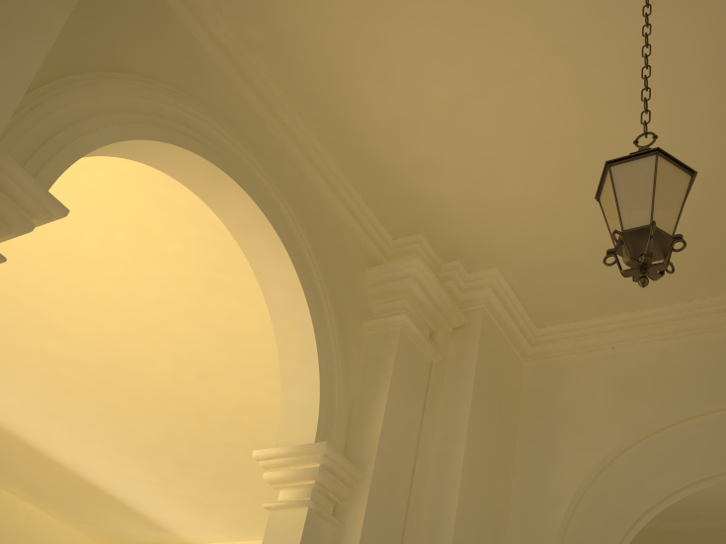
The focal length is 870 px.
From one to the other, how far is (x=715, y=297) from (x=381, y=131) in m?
3.38

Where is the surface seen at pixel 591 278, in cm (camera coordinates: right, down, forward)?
(208, 7, 789)

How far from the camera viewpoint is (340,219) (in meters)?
7.51

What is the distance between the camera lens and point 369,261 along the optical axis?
780 centimetres

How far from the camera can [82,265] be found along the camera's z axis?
30.7ft

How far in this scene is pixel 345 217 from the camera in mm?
7528

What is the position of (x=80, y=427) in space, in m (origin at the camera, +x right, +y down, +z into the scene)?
(-4.16, 2.28, 12.62)

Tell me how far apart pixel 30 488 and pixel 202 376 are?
20.5 feet

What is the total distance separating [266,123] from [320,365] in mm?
1906

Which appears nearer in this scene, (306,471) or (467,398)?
(306,471)

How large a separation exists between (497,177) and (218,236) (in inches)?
114

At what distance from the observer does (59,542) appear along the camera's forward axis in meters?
16.1

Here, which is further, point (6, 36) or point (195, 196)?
point (195, 196)

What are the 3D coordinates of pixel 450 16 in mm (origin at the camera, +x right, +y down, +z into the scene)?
(598, -1714, 6103)

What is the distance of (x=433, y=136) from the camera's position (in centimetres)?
695

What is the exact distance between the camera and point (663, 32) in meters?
5.89

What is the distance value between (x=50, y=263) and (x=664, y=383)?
641 cm

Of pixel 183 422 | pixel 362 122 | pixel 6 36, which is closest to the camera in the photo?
pixel 6 36

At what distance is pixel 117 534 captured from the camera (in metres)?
16.2

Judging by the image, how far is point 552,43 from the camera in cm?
611

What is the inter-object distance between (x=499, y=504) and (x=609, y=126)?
10.9 ft

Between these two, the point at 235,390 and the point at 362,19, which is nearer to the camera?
the point at 362,19

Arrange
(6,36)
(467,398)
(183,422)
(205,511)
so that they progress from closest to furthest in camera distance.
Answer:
(6,36) < (467,398) < (183,422) < (205,511)
